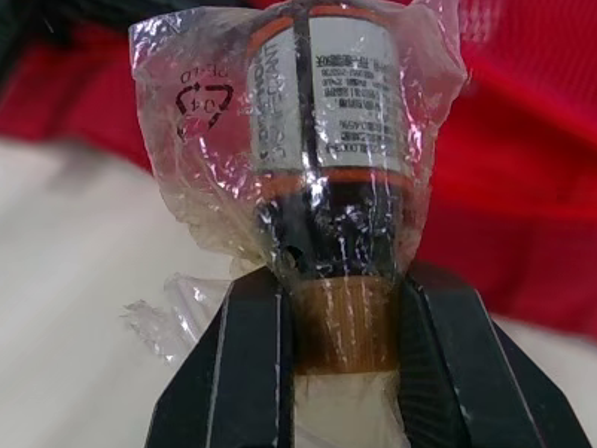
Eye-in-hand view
Q1. Tell me the distance from the camera to the surface at column 124, row 374. (in meters) Digits only.
A1. 0.145

Q2. Is the distance from the camera to the surface at column 572, row 350 greater than the distance to the small brown bottle at pixel column 338, row 115?
A2. Yes

Q3. Kindly provide the distance between the small brown bottle at pixel column 338, row 115 and the surface at column 493, row 280. (in meters) Digits only.
A3. 0.081

Q4. Need depth of the surface at column 369, row 157 from the camera. (in meters) Digits only.
A4. 0.088

